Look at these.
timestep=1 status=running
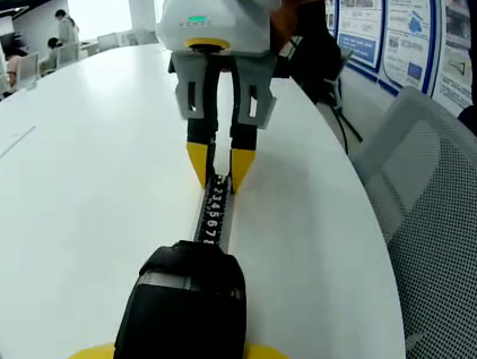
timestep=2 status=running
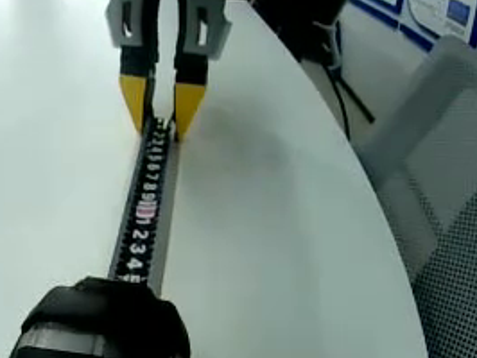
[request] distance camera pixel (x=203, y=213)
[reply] That's 233 mm.
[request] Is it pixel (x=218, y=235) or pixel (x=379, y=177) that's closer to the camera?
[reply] That would be pixel (x=218, y=235).
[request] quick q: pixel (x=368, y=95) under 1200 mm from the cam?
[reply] No
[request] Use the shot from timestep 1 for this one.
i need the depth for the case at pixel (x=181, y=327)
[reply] Roughly 64 mm.
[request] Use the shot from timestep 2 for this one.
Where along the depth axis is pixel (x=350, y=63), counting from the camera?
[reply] Roughly 2533 mm from the viewpoint.
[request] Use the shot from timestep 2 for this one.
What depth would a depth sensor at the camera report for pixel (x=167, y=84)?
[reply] I'd say 376 mm.
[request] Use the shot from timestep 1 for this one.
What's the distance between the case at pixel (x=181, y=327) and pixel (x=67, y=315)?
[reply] Roughly 122 mm in a straight line.
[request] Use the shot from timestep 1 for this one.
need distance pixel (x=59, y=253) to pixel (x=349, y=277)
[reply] The distance is about 252 mm.
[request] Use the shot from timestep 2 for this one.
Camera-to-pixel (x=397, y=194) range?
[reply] That's 343 mm.
